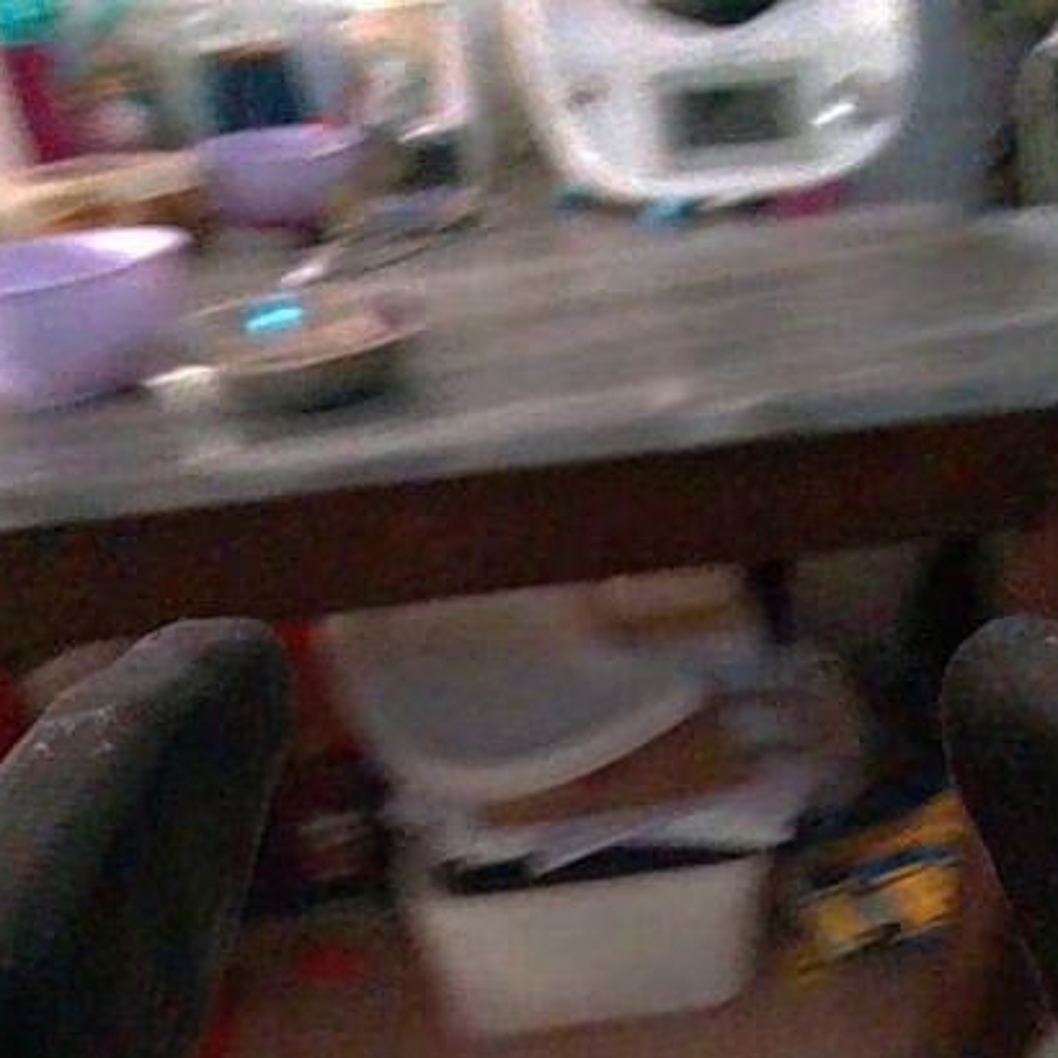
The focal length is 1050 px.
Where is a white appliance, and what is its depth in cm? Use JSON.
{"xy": [661, 101], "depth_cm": 76.8}
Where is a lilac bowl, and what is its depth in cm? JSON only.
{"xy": [277, 174], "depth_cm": 81.9}
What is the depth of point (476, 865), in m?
0.88
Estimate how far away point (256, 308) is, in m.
0.54
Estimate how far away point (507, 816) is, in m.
0.90
